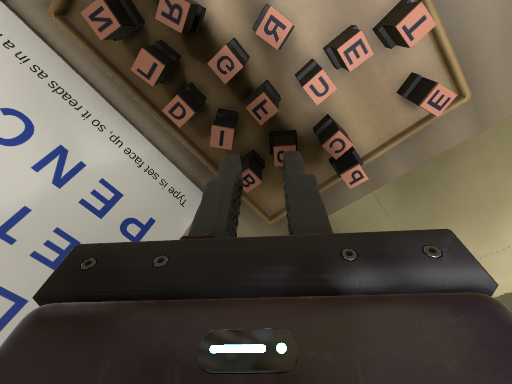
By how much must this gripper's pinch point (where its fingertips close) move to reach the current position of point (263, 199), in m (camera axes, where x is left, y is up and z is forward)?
(-0.003, -0.022, 0.092)

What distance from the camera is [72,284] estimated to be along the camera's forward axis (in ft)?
0.23

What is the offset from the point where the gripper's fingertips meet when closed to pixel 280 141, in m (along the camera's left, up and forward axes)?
(-0.014, 0.022, 0.035)

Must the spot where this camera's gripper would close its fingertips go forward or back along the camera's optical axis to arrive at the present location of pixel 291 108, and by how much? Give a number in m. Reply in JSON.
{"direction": "forward", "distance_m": 0.045}

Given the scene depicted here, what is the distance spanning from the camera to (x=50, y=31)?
18.9 centimetres

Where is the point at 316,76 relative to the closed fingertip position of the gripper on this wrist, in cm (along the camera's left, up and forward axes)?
(-3.3, 5.6, 0.2)

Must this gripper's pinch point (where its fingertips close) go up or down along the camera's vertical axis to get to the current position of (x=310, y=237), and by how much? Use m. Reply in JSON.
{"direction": "down", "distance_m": 0.028}

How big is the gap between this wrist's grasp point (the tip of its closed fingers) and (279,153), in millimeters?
36

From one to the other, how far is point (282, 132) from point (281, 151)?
27 millimetres

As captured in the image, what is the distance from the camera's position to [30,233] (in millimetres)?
166

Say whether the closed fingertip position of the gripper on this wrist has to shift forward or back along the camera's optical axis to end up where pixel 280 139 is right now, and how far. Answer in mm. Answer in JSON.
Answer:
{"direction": "forward", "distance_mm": 38}

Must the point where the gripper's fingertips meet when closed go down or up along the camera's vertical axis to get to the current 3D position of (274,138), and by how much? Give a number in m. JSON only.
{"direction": "up", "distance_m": 0.026}

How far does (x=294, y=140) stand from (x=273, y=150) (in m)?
0.02

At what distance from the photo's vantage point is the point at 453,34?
18.2 cm

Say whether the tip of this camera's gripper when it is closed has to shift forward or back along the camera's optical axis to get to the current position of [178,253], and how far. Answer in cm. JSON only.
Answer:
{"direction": "back", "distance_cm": 8.8}

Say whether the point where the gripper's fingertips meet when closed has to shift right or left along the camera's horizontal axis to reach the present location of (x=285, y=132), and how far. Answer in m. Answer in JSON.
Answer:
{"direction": "right", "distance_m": 0.020}

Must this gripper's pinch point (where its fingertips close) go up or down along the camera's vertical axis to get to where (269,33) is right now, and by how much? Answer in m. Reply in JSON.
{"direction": "up", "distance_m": 0.076}

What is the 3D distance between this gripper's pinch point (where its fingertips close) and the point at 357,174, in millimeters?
82

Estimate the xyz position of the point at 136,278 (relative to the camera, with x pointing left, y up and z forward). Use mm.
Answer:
(31, -22, 69)
